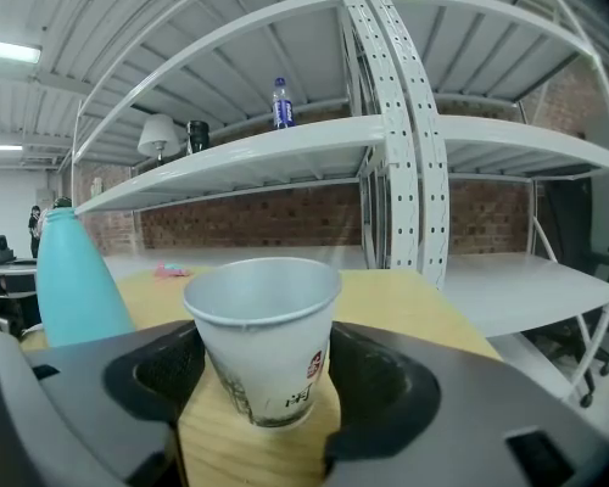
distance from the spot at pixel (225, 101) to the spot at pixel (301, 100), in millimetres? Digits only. 386
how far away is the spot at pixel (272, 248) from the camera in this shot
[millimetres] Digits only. 1039
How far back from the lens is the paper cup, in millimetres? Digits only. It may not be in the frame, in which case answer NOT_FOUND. 58
